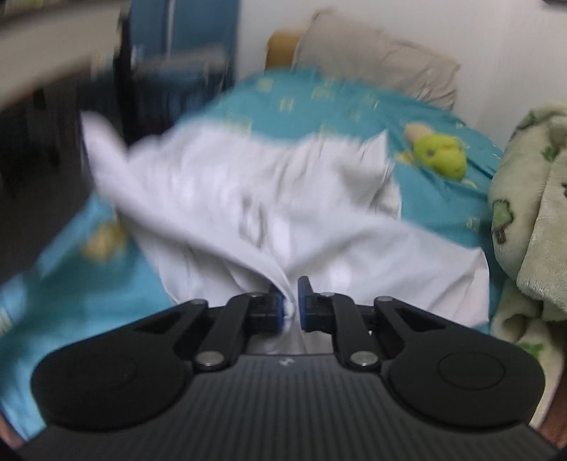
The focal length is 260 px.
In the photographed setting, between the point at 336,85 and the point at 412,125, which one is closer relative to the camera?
the point at 412,125

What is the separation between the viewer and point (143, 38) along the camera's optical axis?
1063 mm

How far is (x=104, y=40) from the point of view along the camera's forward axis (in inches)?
19.43

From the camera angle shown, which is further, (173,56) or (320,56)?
(173,56)

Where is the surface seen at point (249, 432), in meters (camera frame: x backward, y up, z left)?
(-0.035, -0.038, 0.007)

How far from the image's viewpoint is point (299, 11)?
969mm

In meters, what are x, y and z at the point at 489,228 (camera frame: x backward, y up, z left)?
(-0.380, -0.015, -0.370)

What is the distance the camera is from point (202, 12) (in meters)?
0.993

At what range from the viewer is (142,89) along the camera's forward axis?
2.938 ft

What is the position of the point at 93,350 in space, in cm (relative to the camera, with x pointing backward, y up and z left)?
(-4.9, -3.4, 5.1)

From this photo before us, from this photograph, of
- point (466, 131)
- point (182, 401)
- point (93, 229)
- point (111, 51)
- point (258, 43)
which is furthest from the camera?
point (258, 43)

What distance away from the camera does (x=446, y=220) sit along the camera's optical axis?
378mm

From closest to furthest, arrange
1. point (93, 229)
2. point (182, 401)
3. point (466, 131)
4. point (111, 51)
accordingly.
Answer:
point (182, 401) → point (93, 229) → point (111, 51) → point (466, 131)

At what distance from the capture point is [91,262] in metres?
0.243

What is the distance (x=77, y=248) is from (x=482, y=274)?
49.0 centimetres

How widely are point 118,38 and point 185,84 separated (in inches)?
14.46

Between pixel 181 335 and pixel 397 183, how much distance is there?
443 millimetres

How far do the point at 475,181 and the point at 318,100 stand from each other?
502 mm

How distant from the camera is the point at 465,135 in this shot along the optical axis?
79.3 cm

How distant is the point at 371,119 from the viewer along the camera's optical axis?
669 millimetres

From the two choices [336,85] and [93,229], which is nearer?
[93,229]

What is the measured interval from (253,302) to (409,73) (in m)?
1.095

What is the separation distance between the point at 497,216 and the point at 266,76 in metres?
0.933
